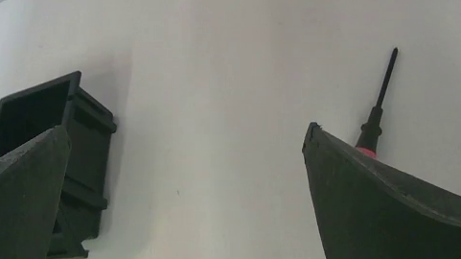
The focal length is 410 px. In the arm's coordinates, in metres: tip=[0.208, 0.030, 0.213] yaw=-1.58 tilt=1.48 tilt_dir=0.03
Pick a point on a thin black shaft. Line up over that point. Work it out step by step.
Thin black shaft: at (394, 55)
Spot straight below the gripper: (317, 247)
Error right in the image ≈ 0.090 m
Error up in the image ≈ 0.144 m
Image right, in the arm's axes = (cos(yaw), sin(yaw)) = (cos(-1.58), sin(-1.58)) = (-0.009, -1.000)
Image up, in the arm's axes = (-sin(yaw), cos(yaw)) = (1.000, -0.009)
Move = error right * image right + error up * image up = 0.090 * (-0.009, -1.000) + 0.144 * (1.000, -0.009) = (0.143, -0.091) m
Target = tip + move = (0.208, 0.030) + (0.143, -0.091) = (0.351, -0.061) m
Distance to move = sqrt(0.143^2 + (-0.091)^2) = 0.169 m
Lined up already (within 0.02 m)? 0.169 >= 0.02, so no
